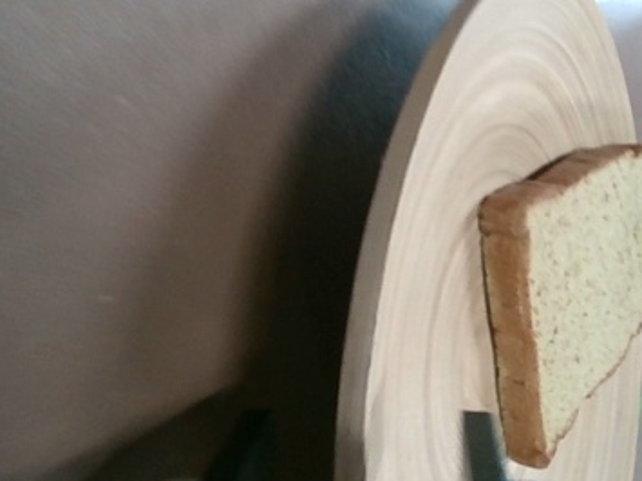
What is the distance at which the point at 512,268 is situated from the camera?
10.18 inches

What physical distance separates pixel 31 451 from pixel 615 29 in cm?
52.9

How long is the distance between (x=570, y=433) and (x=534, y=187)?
0.457ft

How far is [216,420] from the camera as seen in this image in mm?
170

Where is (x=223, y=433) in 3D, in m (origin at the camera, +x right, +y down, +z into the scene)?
(-0.022, 0.045, 0.172)

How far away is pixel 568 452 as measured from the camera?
13.20 inches

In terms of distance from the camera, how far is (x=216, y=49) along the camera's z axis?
16.6 cm

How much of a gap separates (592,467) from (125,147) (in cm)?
30.9

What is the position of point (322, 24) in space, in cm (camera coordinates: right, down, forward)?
(0.1, -6.2, 20.0)

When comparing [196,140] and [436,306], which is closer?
[196,140]

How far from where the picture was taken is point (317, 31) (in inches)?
7.77

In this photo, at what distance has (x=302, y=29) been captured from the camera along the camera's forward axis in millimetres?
192

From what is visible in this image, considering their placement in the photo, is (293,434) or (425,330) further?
(425,330)

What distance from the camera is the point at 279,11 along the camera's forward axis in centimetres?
18.4

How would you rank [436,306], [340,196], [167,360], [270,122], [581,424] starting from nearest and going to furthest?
[167,360], [270,122], [340,196], [436,306], [581,424]

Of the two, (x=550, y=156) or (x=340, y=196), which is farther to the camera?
(x=550, y=156)

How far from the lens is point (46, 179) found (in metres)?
0.132

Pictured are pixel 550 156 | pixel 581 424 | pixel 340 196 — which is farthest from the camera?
pixel 581 424

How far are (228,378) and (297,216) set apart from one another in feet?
0.154

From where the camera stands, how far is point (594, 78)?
320 millimetres

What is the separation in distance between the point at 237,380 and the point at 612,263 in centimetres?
20.8

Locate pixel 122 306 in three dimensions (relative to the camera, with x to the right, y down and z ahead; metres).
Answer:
(-0.039, 0.013, 0.147)
